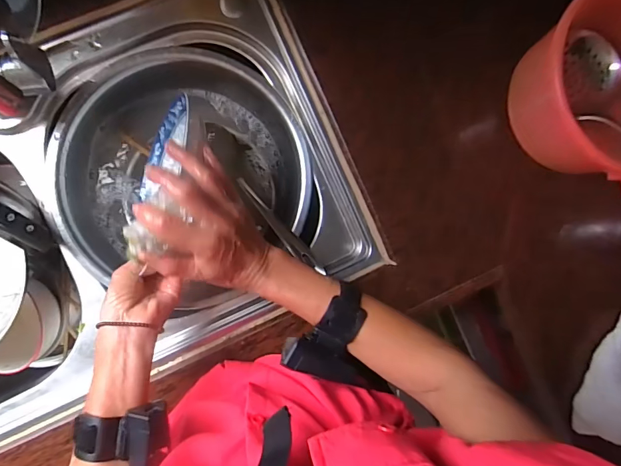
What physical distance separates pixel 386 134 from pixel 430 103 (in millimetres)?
68

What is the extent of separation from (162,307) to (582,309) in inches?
21.30

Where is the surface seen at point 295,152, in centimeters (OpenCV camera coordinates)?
(-2.0, -10.4, 53.1)

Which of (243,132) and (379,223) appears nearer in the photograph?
(379,223)

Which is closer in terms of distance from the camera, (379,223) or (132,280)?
(132,280)

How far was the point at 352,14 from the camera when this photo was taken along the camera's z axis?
1.707 feet

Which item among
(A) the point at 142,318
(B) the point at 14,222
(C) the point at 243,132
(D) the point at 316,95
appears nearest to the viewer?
(A) the point at 142,318

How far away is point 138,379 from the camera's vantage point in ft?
1.167

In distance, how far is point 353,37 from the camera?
1.701 ft

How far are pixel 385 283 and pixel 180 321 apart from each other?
26.7 cm

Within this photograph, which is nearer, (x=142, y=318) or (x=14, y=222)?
(x=142, y=318)

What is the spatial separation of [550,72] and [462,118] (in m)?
0.107

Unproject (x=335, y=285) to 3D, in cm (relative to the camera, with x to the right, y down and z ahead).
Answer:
(2.4, 5.2, 39.3)

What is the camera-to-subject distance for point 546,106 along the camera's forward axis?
47.1 centimetres

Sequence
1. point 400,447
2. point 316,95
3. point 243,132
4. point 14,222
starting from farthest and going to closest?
point 243,132
point 316,95
point 14,222
point 400,447

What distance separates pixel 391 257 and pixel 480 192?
15.0 cm

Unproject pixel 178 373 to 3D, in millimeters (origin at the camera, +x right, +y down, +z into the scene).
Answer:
(-162, 171, 476)

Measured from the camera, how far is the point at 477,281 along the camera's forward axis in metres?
0.541

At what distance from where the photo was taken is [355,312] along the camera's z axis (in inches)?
14.88

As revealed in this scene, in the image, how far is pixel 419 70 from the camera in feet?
1.744

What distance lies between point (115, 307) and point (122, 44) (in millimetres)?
323

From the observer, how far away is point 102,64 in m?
0.482

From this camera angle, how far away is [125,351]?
0.357 m
